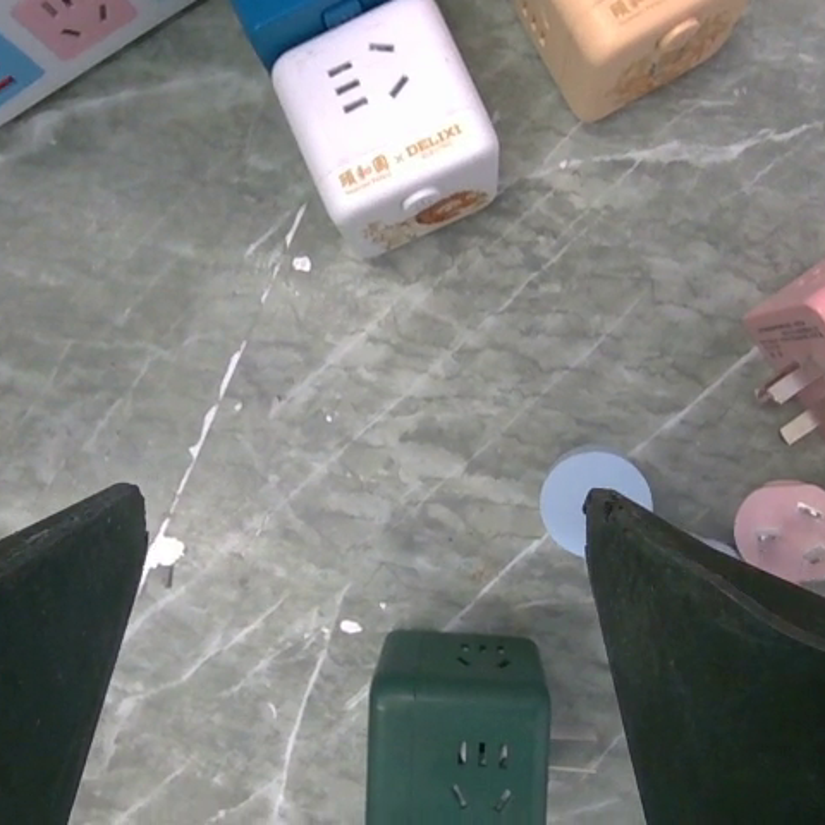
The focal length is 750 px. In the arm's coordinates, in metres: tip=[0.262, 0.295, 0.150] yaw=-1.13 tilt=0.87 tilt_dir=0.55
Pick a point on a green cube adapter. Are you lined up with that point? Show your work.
Green cube adapter: at (459, 691)
Where the gripper would land if it went straight down: (425, 455)
Offset right in the picture ≈ 0.016 m
Offset up in the picture ≈ -0.072 m
Picture right, in the arm's axes = (cos(yaw), sin(yaw)) = (cos(-1.13), sin(-1.13)) = (0.427, -0.904)
Picture up, in the arm's axes = (-sin(yaw), cos(yaw)) = (0.904, 0.427)
Move = offset right · picture right + offset up · picture up = 0.016 · (0.427, -0.904) + (-0.072) · (0.904, 0.427) = (-0.058, -0.045) m
Goal = tip + move = (0.262, 0.295) + (-0.058, -0.045) = (0.204, 0.250) m
Length of the move = √((-0.058)² + (-0.045)²) = 0.073 m
Lined up (within 0.02 m)? 0.073 ≥ 0.02, so no
